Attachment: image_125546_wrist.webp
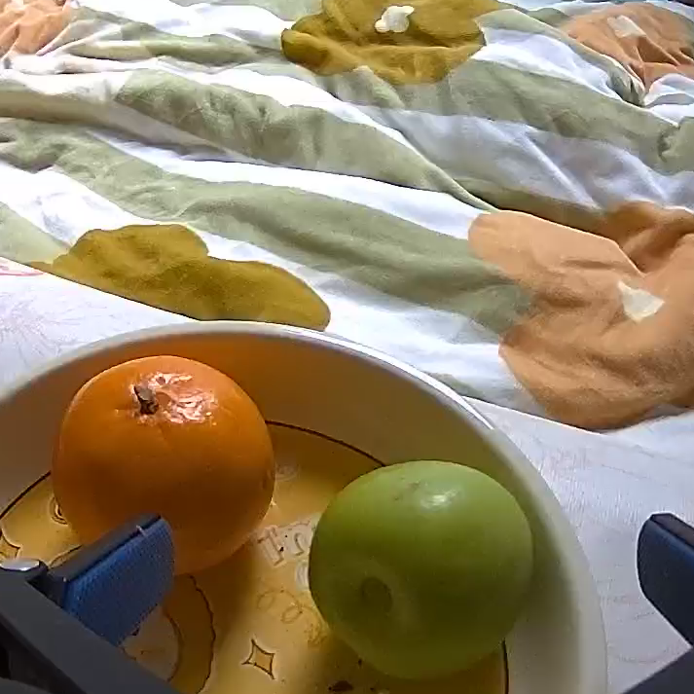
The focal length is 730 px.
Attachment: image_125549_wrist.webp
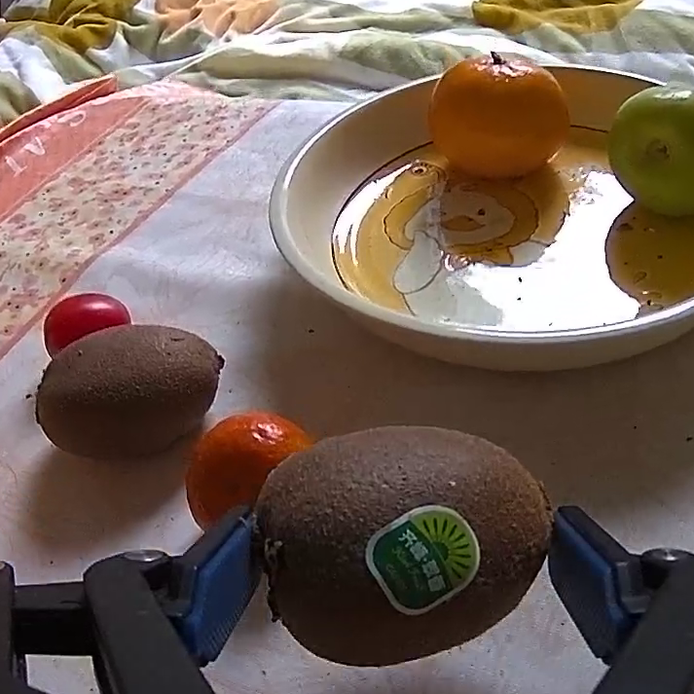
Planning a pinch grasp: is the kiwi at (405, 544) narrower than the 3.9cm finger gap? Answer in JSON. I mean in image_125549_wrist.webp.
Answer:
{"answer": false}
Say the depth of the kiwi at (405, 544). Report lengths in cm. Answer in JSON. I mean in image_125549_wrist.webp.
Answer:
{"answer_cm": 11.8}
